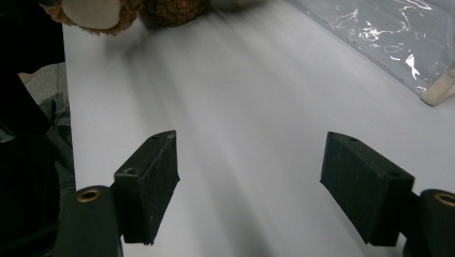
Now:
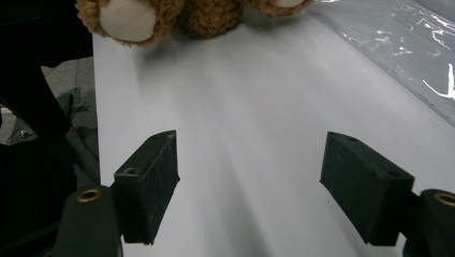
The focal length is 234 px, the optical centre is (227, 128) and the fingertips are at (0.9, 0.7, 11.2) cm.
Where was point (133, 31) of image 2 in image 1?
[99, 18]
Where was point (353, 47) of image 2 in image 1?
[321, 25]
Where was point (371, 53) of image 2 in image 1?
[339, 29]
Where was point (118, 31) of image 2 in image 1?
[84, 19]
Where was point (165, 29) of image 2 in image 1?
[132, 15]
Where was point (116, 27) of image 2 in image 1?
[81, 14]
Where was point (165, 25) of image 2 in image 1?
[131, 10]
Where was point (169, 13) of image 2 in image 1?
out of view
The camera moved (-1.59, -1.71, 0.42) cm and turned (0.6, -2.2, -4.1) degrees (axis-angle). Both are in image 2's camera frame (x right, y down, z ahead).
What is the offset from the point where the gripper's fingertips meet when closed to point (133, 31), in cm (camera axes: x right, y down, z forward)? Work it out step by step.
Same point in image 1: (99, 18)
Lens distortion: small
Without the rotation = (99, 18) rotated by (-0.6, 2.2, 4.1) degrees = (119, 15)
Shift in y = 15 - 31 = -16 px
Pixels from centre = 15 - 128 = -113 px
Depth = (focal length * move down - pixels from centre * move ahead) / shift = (234 * (-1.71) - (-113) * 0.42) / (-16) = (-400.14 - (-47.46)) / (-16) = -352.68 / (-16) = 22.0 cm
Right of the camera = (x - centre x) * depth / focal length = (133 - 227) * 22.0 / 234 = -8.8 cm
Down from the camera = (y - centre y) * depth / focal length = (31 - 128) * 22.0 / 234 = -9.1 cm
Offset = (right, down, depth) - fingertips = (-8.8, -9.1, 22.0) - (0.9, 0.7, 11.2) = (-9.7, -9.8, 10.8) cm
If I closed now, would that point be between the fingertips? no
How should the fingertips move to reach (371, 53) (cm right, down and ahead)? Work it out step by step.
Same point in image 1: (339, 29)
Lens distortion: small, but there's too little parallax to triangulate reliably
Depth by eye: about 22.9 cm
Right of the camera: about 14.3 cm
Down from the camera: about -7.5 cm
Offset = (right, down, depth) - fingertips = (14.3, -7.5, 22.9) - (0.9, 0.7, 11.2) = (13.4, -8.2, 11.7) cm
If I closed now, would that point be between the fingertips? no
